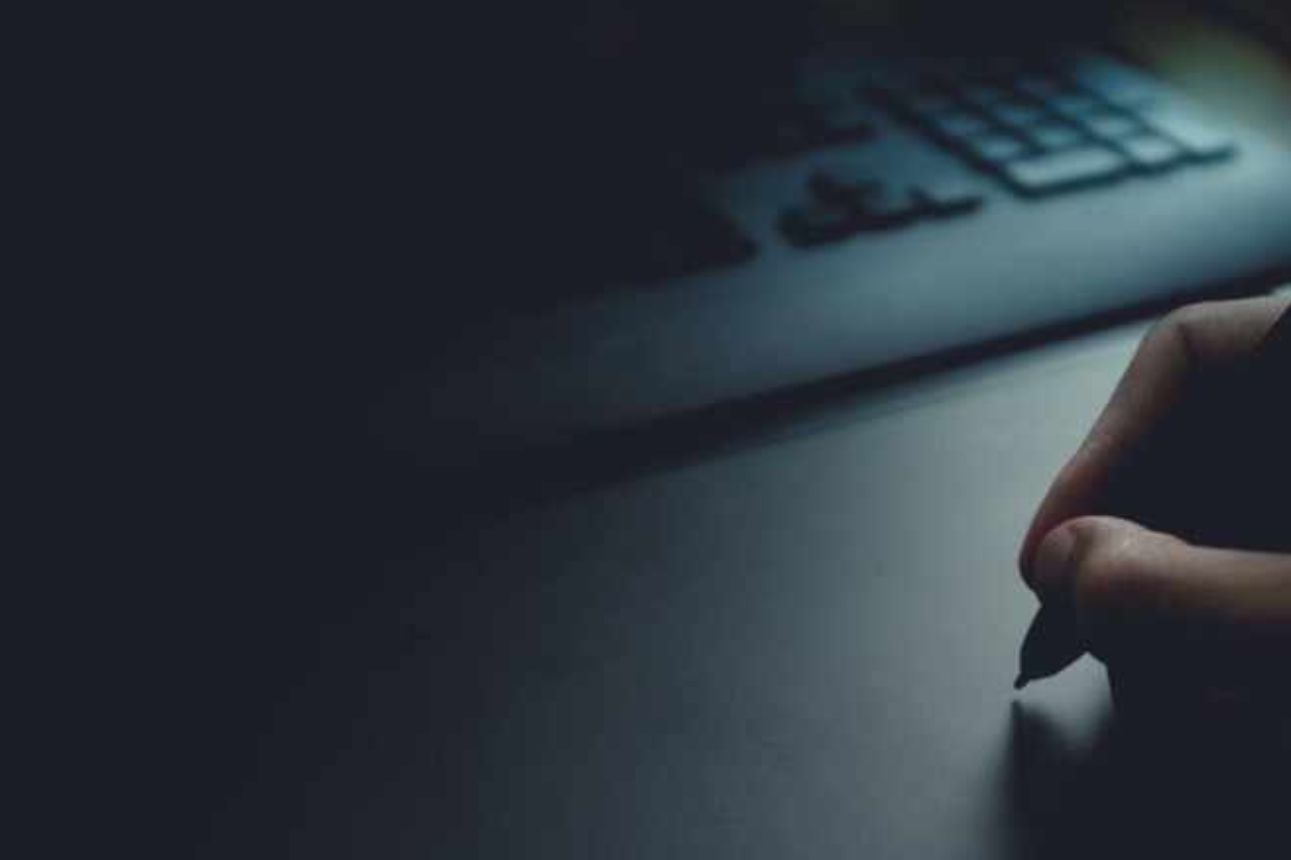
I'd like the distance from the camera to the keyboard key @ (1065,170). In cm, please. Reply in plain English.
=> It's 47.4 cm away.
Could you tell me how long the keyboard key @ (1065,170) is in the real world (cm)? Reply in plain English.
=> I'd guess 3.5 cm.
